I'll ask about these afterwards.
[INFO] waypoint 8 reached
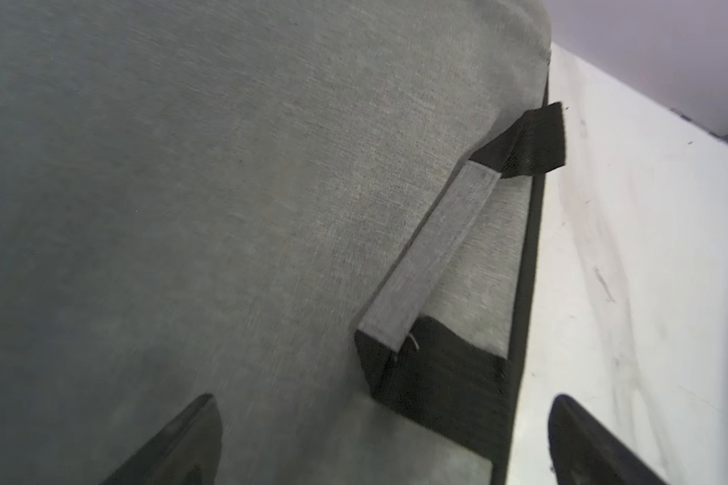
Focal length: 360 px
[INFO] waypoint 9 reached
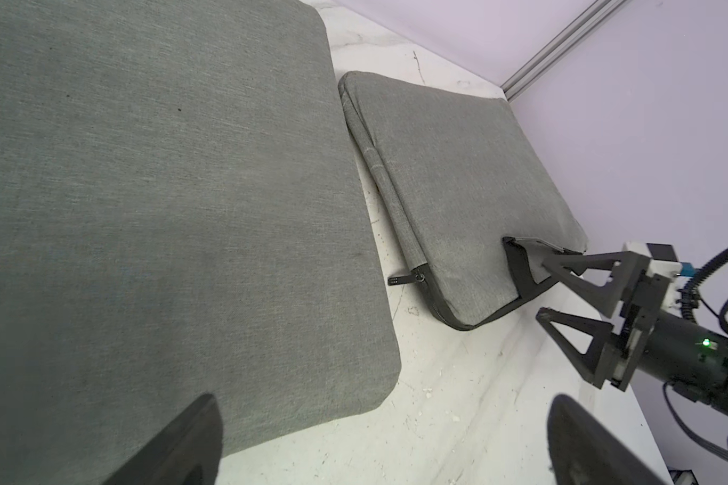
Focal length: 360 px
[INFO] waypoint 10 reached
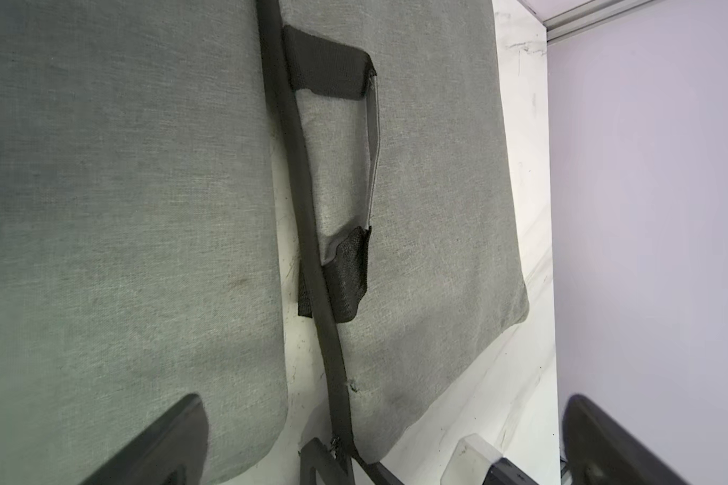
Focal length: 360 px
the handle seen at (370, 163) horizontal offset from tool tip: 1.6 centimetres left
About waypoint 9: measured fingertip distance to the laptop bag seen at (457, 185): 36.5 centimetres
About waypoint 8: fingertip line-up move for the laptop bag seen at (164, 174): 9.6 centimetres left, 3.4 centimetres up
